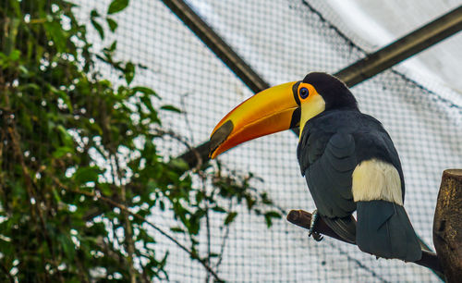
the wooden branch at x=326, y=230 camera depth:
1.6 metres
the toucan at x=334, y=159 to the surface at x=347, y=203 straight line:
0.1 metres
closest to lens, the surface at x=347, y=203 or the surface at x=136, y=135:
The surface at x=347, y=203
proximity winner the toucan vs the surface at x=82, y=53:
The toucan
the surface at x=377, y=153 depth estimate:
1.5 metres
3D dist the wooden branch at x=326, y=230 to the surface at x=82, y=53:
0.9 metres
